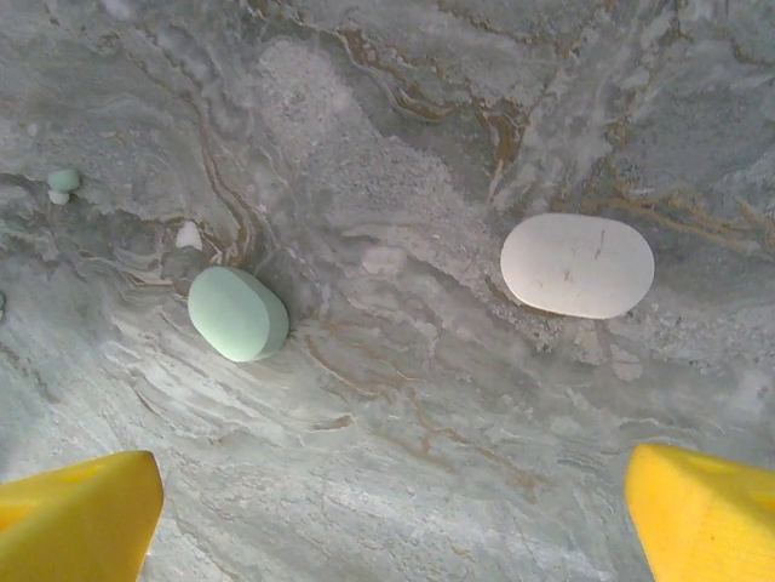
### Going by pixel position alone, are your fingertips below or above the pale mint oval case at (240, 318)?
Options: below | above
below

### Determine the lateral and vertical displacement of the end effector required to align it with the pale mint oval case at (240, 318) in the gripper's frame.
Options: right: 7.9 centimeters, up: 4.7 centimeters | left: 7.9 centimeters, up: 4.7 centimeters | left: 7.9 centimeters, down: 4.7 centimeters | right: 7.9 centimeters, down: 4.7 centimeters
left: 7.9 centimeters, down: 4.7 centimeters

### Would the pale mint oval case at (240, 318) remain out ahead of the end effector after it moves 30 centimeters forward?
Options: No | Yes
No

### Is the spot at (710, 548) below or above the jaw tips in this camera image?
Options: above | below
below

